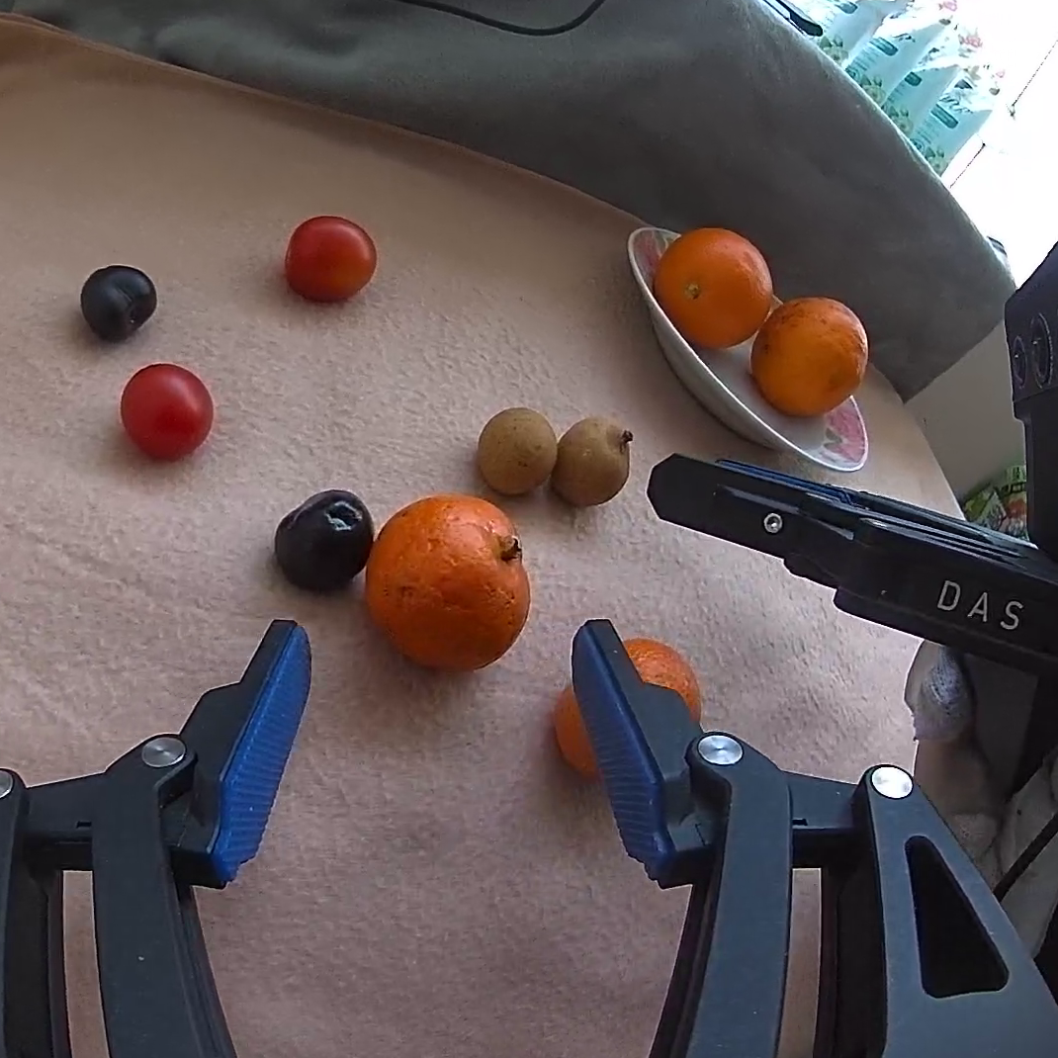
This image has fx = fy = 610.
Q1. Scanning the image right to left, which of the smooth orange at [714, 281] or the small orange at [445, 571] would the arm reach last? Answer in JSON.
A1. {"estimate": "the small orange"}

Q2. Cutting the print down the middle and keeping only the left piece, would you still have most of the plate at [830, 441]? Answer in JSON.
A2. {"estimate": "no"}

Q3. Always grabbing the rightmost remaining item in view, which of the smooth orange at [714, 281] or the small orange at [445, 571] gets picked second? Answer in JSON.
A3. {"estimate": "the small orange"}

